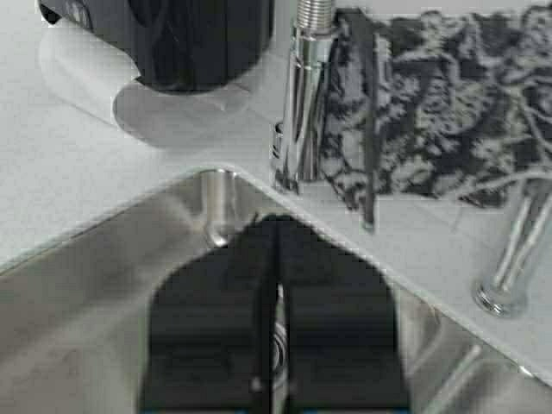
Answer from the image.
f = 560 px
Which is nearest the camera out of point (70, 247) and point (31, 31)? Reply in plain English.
Point (70, 247), it seems.

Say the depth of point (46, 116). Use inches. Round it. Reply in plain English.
Point (46, 116) sits about 29 inches away.

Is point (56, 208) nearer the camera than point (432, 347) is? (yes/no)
No

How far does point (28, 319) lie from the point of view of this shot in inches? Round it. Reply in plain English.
The camera is 22 inches from point (28, 319).

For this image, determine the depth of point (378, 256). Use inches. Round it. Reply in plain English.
22 inches from the camera.

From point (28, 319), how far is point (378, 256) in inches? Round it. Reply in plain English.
Approximately 14 inches.

